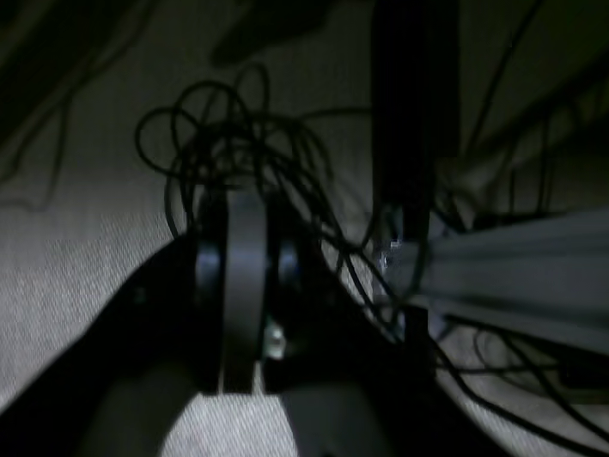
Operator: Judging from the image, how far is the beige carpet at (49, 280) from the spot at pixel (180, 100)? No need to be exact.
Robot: 29 cm.
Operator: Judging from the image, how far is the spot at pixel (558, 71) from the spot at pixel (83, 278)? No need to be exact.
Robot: 61 cm.
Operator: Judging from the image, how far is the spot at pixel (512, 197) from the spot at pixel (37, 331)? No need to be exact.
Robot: 61 cm.
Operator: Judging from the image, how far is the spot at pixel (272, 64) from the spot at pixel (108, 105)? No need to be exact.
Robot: 22 cm.
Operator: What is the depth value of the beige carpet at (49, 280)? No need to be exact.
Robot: 58 cm.
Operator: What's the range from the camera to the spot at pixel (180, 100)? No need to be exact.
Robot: 58 cm.
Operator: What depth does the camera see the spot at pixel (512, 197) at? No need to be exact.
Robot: 56 cm.
